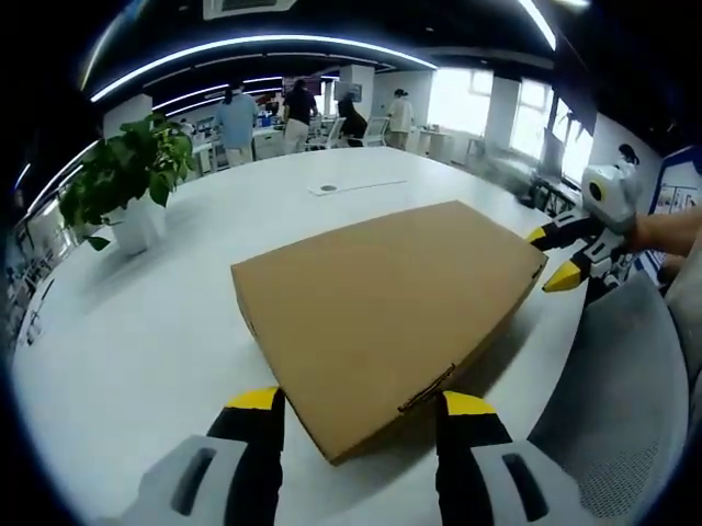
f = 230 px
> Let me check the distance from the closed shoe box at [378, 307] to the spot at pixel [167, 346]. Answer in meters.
0.257 m
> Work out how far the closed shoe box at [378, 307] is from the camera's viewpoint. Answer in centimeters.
13.2 cm
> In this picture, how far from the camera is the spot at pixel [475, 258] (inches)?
7.0 in
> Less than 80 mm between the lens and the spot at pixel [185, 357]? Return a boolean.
False
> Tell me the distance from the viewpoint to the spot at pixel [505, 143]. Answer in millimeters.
3110 mm
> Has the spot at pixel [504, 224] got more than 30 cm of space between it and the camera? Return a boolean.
True
